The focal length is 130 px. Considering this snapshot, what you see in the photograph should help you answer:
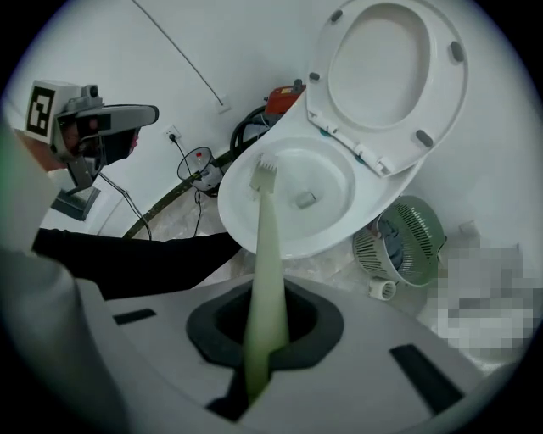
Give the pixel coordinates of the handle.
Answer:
(265, 279)

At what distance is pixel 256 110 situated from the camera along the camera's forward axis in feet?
2.310

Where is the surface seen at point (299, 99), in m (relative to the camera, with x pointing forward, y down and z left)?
(0.337, -0.378, -0.095)

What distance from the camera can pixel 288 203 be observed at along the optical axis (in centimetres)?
52.2

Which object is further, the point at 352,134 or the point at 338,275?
the point at 338,275

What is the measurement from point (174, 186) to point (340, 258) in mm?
1206

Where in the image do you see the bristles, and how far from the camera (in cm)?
(262, 175), 28.1 cm

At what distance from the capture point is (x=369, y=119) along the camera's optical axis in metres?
0.222

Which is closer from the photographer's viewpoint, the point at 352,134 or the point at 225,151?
the point at 352,134

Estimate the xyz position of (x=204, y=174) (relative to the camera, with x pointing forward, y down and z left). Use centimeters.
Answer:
(75.4, -25.5, 43.1)

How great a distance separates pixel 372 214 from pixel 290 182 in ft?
1.088

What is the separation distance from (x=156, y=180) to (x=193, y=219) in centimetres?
39.4

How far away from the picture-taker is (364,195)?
10.82 inches

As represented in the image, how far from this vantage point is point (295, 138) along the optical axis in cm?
39.1

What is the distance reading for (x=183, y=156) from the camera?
70.3cm

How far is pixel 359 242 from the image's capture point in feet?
1.675

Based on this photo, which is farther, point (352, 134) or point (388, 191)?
point (352, 134)

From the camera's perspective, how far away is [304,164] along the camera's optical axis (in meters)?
0.460

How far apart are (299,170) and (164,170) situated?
871mm
